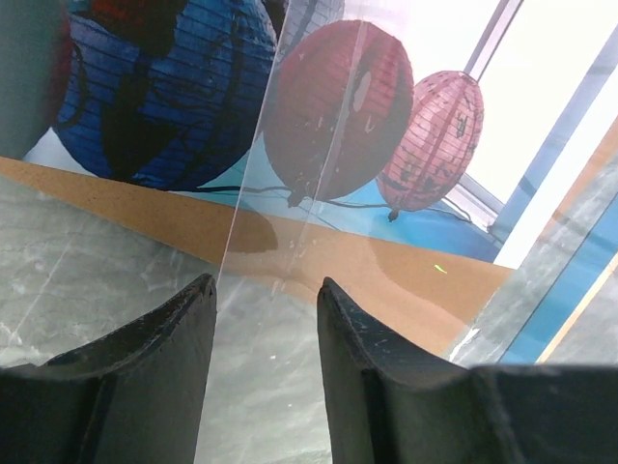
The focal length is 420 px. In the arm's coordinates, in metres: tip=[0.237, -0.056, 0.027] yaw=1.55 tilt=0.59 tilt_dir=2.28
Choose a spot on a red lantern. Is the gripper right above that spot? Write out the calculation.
Red lantern: pixel (422, 173)
Spot straight below the gripper: (248, 259)
Offset right in the image ≈ 0.081 m
Offset up in the image ≈ 0.024 m
Image right, in the arm's axes = (cos(yaw), sin(yaw)) = (cos(1.55), sin(1.55)) = (0.021, 1.000)
Image up, in the arm's axes = (-sin(yaw), cos(yaw)) = (-1.000, 0.021)
Move = offset right × image right + offset up × image up = 0.081 × (0.021, 1.000) + 0.024 × (-1.000, 0.021) = (-0.022, 0.082) m
Target = tip + move = (0.237, -0.056) + (-0.022, 0.082) = (0.215, 0.026) m
Distance to move = √((-0.022)² + 0.082²) = 0.085 m
Lined up (within 0.02 m)? 0.085 ≥ 0.02, so no
